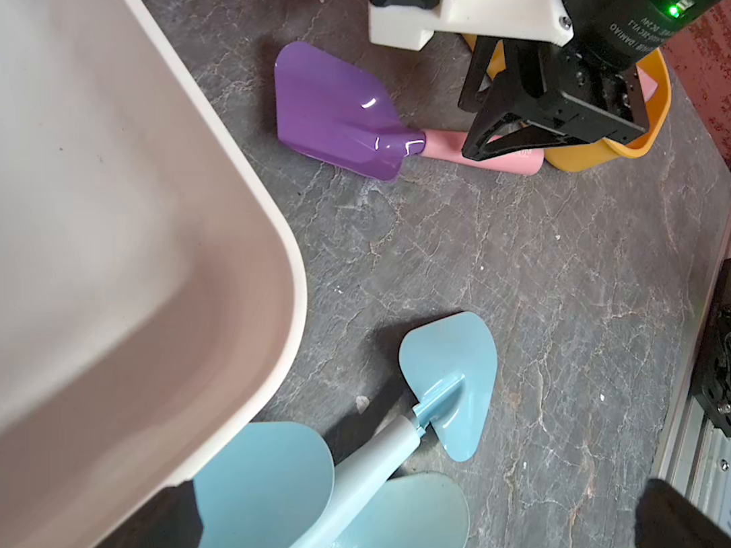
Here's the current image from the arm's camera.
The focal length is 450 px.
Q: To line the tool tip up with the purple shovel, do you move up or down in the image?
A: Up, as the camera sees it.
Q: Give the horizontal offset in the image from the fingertips to the purple shovel. Roughly is fine.
A: About 0.04m left.
Q: Please estimate how far the purple shovel lies ahead of the gripper tips along its pointing axis. Roughly is fine.
A: Approximately 0.21m.
